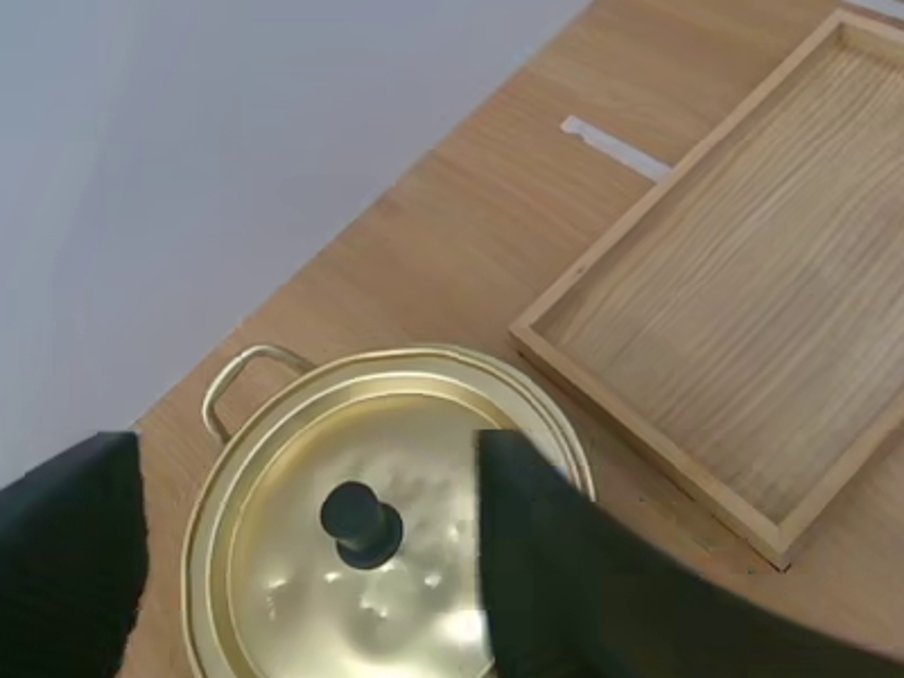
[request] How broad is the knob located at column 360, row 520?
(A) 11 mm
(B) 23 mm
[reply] (B) 23 mm
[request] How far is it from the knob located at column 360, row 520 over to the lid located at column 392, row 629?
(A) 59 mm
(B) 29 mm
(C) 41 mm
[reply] (C) 41 mm
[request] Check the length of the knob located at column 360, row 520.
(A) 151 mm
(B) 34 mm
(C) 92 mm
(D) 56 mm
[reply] (B) 34 mm
